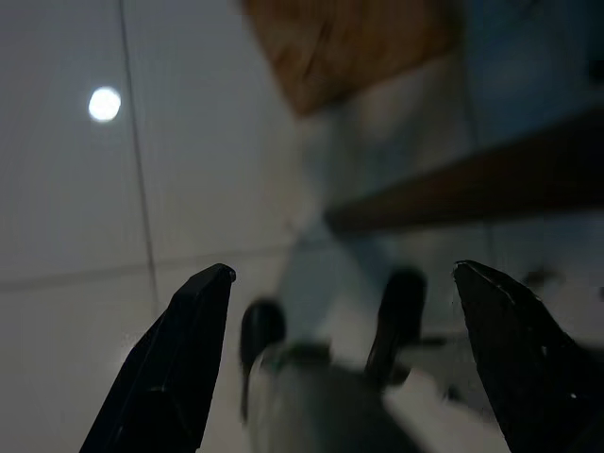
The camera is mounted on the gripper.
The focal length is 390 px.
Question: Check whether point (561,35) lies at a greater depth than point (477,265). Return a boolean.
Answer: true

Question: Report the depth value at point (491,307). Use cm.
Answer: 9.2 cm or so.

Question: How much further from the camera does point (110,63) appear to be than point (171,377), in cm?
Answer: Around 49.4 cm, I think.

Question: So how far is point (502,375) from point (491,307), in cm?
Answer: Looks like 1.5 cm.

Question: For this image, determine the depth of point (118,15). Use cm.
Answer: The depth is 56.7 cm.

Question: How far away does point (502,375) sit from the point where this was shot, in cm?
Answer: Its depth is about 8.5 cm.

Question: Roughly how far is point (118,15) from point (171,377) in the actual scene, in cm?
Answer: They're about 65.4 cm apart.

